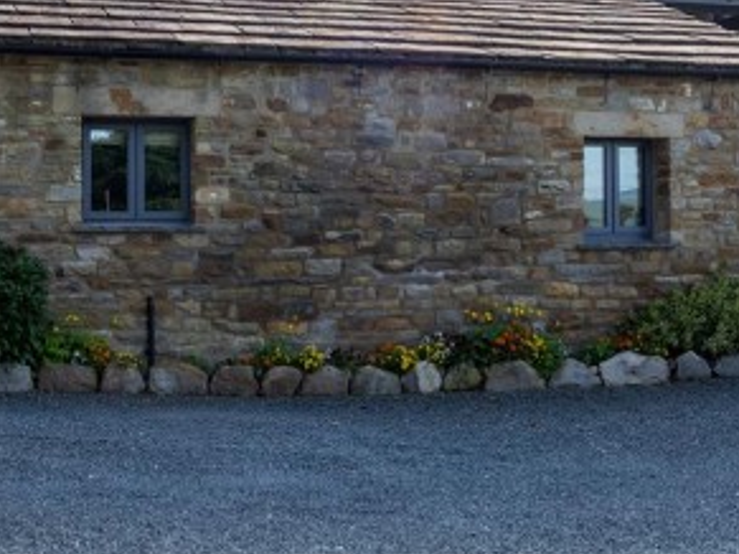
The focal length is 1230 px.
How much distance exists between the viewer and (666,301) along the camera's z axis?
39.1 ft

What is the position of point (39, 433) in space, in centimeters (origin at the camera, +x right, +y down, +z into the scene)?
(-224, 105, 828)

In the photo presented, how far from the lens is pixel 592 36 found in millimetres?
12453

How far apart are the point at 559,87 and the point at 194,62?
3.58m

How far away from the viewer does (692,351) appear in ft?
37.9

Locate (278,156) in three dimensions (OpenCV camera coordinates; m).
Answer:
(-0.83, -1.09, 10.94)

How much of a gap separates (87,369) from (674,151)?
6049mm

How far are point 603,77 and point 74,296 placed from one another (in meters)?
5.45

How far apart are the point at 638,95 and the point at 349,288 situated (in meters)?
3.53

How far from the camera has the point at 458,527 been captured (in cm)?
648

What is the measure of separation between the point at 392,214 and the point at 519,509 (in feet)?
15.7

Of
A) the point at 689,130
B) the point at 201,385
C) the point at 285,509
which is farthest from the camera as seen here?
the point at 689,130

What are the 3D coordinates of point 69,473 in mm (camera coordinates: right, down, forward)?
(-1759, 1144, 7201)

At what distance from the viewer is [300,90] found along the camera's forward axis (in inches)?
433

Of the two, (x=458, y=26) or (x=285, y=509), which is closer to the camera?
(x=285, y=509)

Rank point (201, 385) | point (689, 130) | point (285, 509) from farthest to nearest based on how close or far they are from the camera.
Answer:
point (689, 130) > point (201, 385) > point (285, 509)

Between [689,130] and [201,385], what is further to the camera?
[689,130]

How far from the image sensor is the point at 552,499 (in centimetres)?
714

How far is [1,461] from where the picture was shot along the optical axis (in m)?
7.43

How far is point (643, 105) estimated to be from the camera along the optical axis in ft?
39.8

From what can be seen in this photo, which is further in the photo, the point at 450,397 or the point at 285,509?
the point at 450,397

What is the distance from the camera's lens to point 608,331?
1189cm

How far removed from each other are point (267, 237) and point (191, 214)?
0.70 m
